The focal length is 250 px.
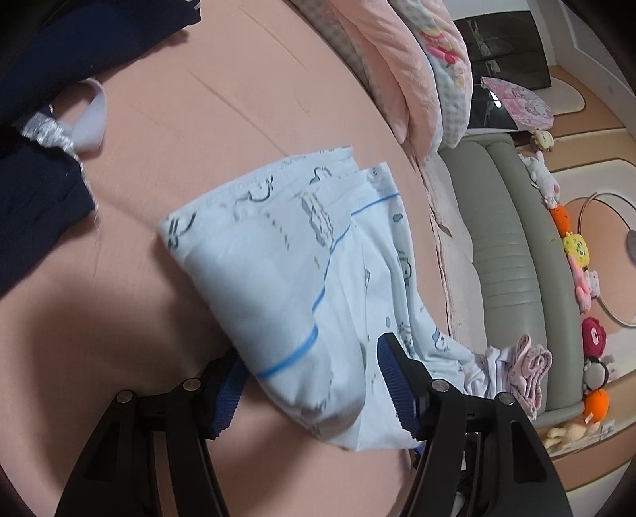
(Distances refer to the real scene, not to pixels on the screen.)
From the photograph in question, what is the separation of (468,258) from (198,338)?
971 millimetres

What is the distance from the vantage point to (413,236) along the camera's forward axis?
0.429 m

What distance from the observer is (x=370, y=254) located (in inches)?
8.30

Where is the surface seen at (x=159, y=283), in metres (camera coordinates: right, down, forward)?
(-0.063, 0.005, 0.086)

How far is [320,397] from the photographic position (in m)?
0.092

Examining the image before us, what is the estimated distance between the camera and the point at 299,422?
11.7 centimetres

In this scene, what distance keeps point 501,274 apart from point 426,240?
24.21 inches

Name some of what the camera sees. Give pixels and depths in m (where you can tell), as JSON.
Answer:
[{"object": "navy garment", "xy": [36, 199]}, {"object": "bed", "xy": [199, 119], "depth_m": 0.112}, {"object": "pale-blue shorts", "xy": [278, 275]}, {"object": "pink quilt", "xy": [398, 60]}]

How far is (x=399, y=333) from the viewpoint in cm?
22.7

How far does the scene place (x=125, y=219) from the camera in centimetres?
7.7

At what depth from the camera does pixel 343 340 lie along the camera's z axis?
11.3 centimetres

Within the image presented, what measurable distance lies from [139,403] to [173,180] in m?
0.098

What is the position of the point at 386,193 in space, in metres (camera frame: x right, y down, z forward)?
(0.073, -0.079, 0.231)

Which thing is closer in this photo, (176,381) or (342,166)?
(176,381)

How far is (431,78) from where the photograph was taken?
0.420 m

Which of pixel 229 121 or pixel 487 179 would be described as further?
pixel 487 179

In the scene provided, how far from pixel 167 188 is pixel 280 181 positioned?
71 millimetres

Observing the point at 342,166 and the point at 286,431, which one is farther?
the point at 342,166
